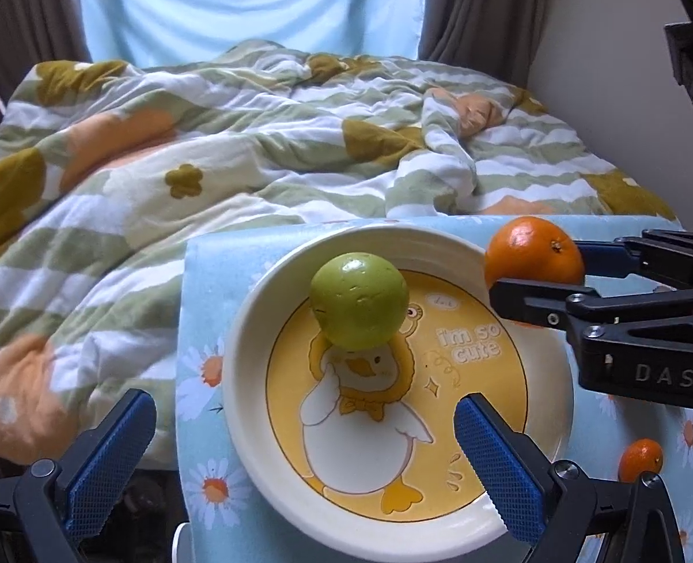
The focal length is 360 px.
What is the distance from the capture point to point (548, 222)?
6.46 inches

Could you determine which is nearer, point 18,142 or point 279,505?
point 279,505

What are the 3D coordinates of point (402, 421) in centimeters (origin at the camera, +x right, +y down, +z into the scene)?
(3.3, 7.8, 18.7)

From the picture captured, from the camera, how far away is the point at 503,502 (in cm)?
7.4

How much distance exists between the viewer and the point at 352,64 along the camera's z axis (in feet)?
3.114

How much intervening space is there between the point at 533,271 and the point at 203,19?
1400 mm

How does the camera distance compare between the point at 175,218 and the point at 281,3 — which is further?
the point at 281,3

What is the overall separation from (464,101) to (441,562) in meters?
0.964

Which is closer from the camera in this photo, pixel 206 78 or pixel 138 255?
pixel 138 255

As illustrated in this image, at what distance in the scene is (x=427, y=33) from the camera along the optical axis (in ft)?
3.699

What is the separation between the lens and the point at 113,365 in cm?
34.5

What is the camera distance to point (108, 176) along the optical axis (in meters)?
0.493

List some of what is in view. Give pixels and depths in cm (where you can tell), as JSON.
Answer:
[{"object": "cream plate", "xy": [252, 446], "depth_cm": 14.6}, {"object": "small tangerine", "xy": [642, 458]}, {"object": "green apple", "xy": [359, 299], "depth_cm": 17.6}, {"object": "flowered quilt", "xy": [137, 181], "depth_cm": 49.7}]

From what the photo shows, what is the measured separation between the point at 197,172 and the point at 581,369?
23.16 inches

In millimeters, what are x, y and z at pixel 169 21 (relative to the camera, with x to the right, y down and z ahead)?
(-618, -980, 928)

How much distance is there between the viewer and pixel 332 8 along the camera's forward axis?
1.069 metres

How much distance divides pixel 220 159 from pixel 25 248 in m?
0.375

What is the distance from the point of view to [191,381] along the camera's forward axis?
0.628 ft
